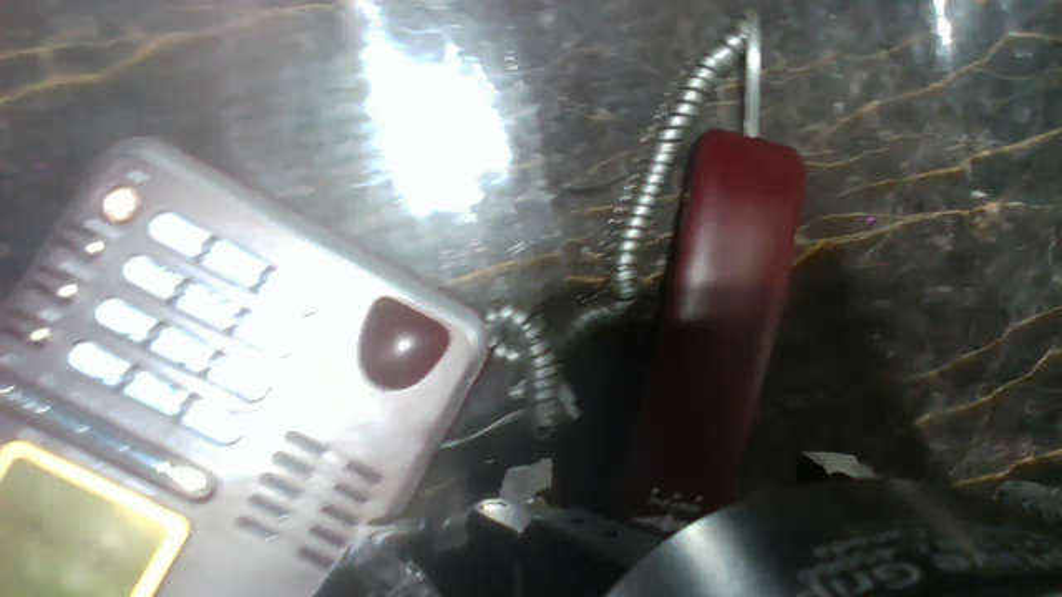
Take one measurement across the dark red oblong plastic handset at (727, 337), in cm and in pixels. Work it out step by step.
Physical span ≈ 4.7 cm
Endpoints: (661, 323), (771, 347)
Apparent span = √((771 - 661)² + (347 - 323)²) = 113 px
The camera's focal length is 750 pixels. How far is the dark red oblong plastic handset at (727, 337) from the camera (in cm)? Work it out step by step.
Distance = focal length × physical span / apparent span = 750 × 4.7 / 113 = 31.2 cm
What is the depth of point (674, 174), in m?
0.33
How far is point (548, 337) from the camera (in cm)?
32.6
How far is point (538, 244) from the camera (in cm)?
33.0
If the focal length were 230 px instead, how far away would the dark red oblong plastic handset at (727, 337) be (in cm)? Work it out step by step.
Distance = focal length × physical span / apparent span = 230 × 4.7 / 113 = 9.6 cm
